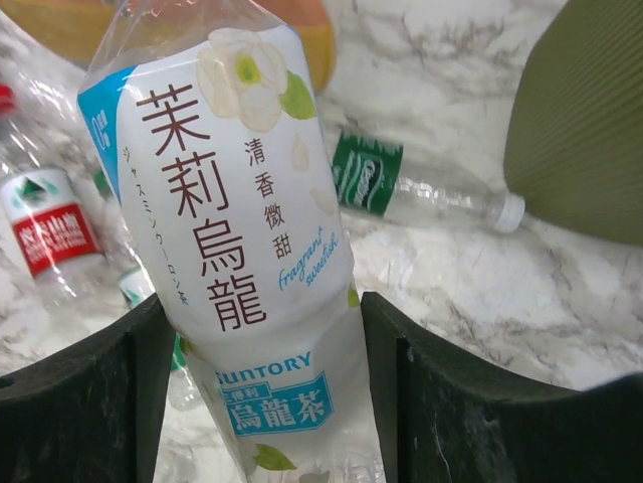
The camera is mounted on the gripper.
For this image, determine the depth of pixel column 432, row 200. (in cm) 41.2 centimetres, roughly.
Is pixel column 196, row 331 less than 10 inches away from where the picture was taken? Yes
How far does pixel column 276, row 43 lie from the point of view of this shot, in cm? It's 10.4 centimetres away.
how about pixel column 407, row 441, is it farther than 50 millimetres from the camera Yes
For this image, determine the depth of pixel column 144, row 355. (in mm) I'd estimate 106 millimetres.
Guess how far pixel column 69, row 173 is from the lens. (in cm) Pixel column 69, row 173 sits about 42.2 centimetres away.
